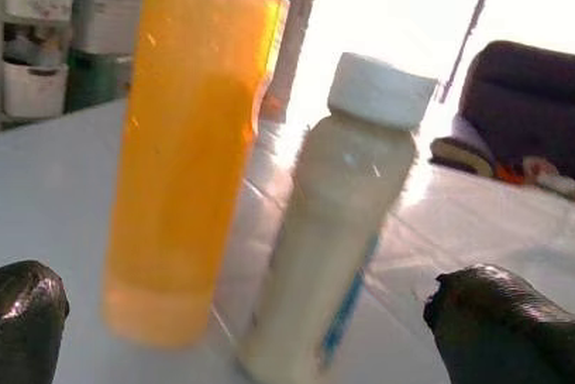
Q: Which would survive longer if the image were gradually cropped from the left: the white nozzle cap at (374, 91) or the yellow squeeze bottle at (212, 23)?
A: the white nozzle cap
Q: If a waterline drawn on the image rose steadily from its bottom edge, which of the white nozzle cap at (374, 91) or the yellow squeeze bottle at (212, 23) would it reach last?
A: the yellow squeeze bottle
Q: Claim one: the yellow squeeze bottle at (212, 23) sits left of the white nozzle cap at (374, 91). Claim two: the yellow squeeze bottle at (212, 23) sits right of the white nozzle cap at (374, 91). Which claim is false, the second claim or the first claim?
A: the second claim
